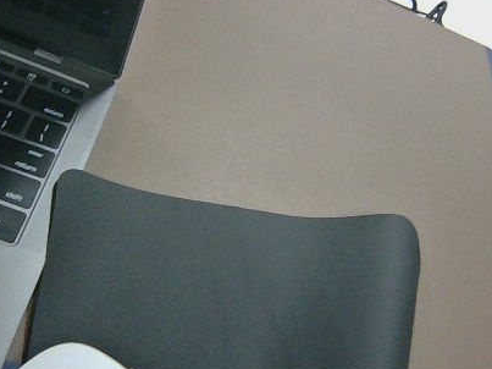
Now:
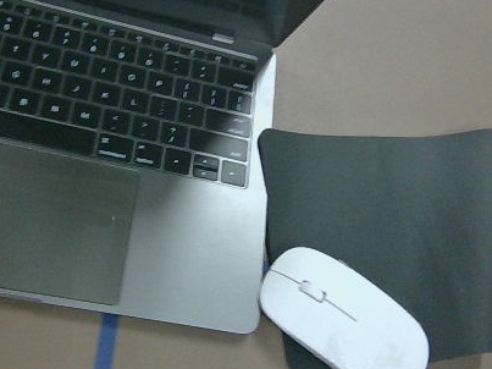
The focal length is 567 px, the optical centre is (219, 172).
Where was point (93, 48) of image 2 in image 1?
out of view
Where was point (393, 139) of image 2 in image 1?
[260, 214]
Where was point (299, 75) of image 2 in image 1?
[145, 118]
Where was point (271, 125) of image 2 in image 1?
[83, 167]
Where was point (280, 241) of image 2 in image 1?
[50, 332]
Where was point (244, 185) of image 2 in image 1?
[13, 240]
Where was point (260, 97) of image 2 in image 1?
[79, 130]
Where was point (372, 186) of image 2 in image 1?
[218, 269]
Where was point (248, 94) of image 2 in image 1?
[62, 125]
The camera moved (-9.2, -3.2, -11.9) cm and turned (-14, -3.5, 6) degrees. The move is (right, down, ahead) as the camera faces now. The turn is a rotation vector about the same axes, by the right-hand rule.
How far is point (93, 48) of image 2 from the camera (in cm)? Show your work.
Match in image 1: out of view, so can't triangulate
Depth by eye ≈ 38.6 cm
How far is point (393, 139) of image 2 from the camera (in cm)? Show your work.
Match in image 1: (260, 214)
Lens distortion: small
Without the rotation = (260, 214) rotated by (14, 3.5, -6) degrees = (293, 68)
Disparity in x = 293 − 393 = -100 px
Pixels from centre = 293 − 219 = 74 px
Depth = (focal length × move right − pixels from centre × move ahead) / disparity = (567 × (-9.2) − 74 × (-11.9)) / (-100) = (-5216.4 − (-880.6)) / (-100) = -4335.8 / (-100) = 43.4 cm
